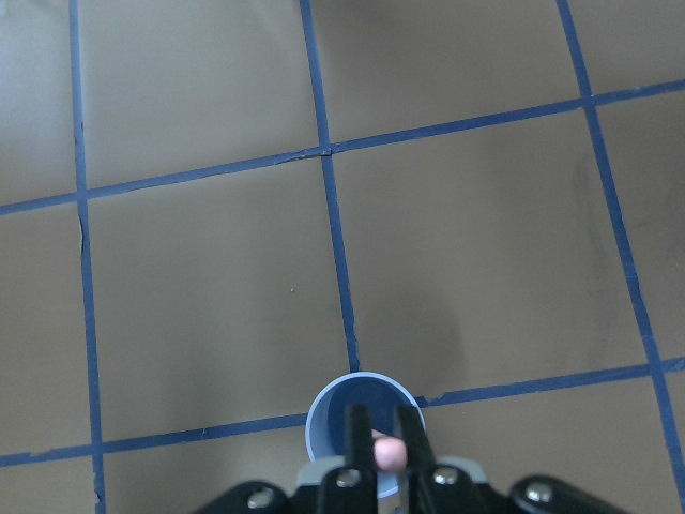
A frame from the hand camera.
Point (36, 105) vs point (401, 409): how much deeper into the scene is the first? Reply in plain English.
Point (36, 105) sits 34.4 cm further back.
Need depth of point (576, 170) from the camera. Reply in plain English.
Point (576, 170) sits about 43.7 cm away.
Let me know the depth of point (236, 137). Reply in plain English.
About 47.3 cm from the camera.
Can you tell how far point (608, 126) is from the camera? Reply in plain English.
44.0 cm, roughly.
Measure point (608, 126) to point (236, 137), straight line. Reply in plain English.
It comes to 33.8 cm.
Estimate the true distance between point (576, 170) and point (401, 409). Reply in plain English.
Around 36.1 cm.
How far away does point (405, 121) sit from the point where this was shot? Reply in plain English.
About 46.0 cm.
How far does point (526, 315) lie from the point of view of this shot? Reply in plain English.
Somewhere near 42.3 cm.
